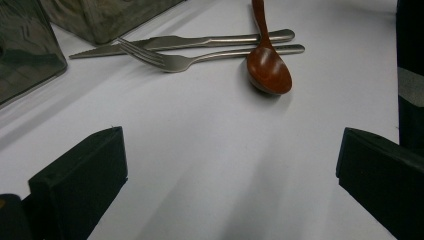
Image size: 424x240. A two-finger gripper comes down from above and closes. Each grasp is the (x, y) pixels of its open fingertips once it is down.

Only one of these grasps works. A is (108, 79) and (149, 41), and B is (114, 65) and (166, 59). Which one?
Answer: A

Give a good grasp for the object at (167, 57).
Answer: [[120, 87], [159, 38]]

